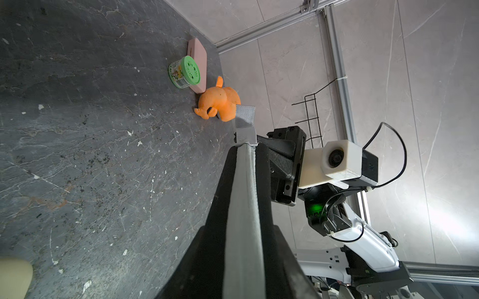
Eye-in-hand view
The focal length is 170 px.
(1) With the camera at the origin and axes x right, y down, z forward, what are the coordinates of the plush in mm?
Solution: (-61, -137, 559)
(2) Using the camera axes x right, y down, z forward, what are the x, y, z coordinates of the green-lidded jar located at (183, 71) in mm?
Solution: (-135, -165, 411)
